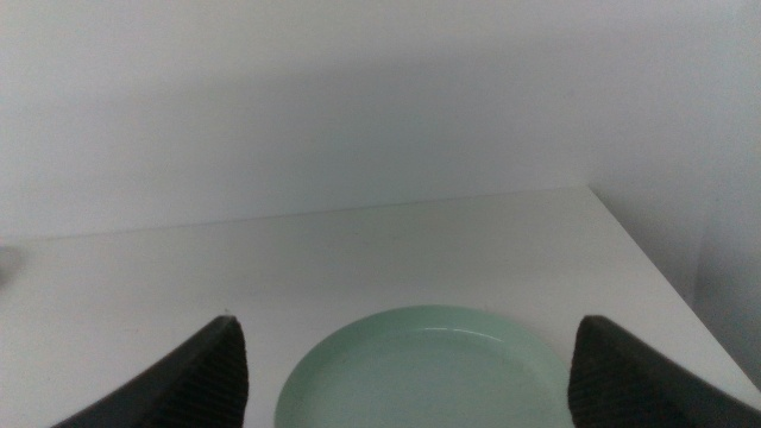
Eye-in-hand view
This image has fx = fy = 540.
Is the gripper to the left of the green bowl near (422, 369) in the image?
Yes
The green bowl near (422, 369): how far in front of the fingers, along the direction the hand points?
Around 0.219 metres to go.
